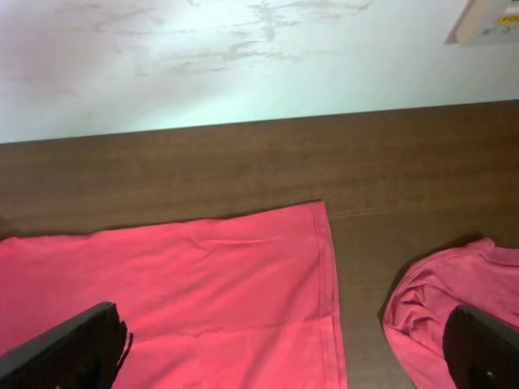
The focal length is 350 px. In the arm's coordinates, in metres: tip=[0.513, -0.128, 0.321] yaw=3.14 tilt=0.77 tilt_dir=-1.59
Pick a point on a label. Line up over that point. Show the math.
Label: pixel (510, 19)
Where the gripper would land: (281, 319)
Gap right in the picture ≈ 0.216 m
Gap up in the picture ≈ 0.267 m
Picture right, in the arm's axes = (cos(yaw), sin(yaw)) = (cos(3.14), sin(3.14)) = (-1.000, 0.002)
Picture up, in the arm's axes = (-sin(yaw), cos(yaw)) = (-0.002, -1.000)
Move = gap right × picture right + gap up × picture up = 0.216 × (-1.000, 0.002) + 0.267 × (-0.002, -1.000) = (-0.217, -0.267) m
Goal = tip + move = (0.513, -0.128) + (-0.217, -0.267) = (0.296, -0.395) m
Distance to move = √((-0.217)² + (-0.267)²) = 0.344 m
Lined up before moving (within 0.02 m)? 0.344 ≥ 0.02, so no
